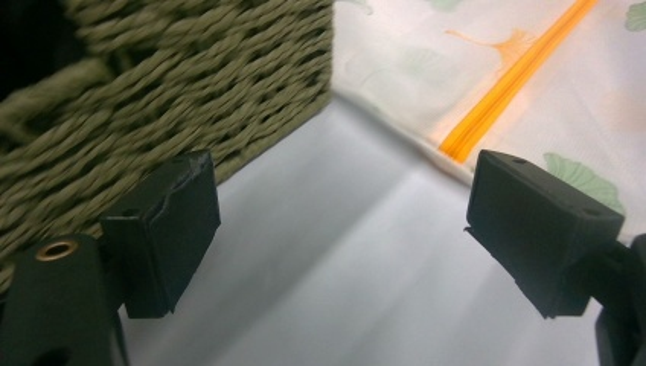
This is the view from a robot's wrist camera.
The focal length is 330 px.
Out of the surface at (325, 278) and the surface at (584, 253), closest to the camera is the surface at (584, 253).
Of the surface at (169, 31) and the surface at (527, 150), nearest the camera position is the surface at (169, 31).
The straight-line distance between the surface at (584, 253) and the surface at (128, 209) is 94 mm.
Judging by eye, the surface at (128, 209) is 68 mm from the camera.
The depth of the surface at (381, 134) is 169 mm.
In camera coordinates, the surface at (541, 321) has a depth of 121 mm.
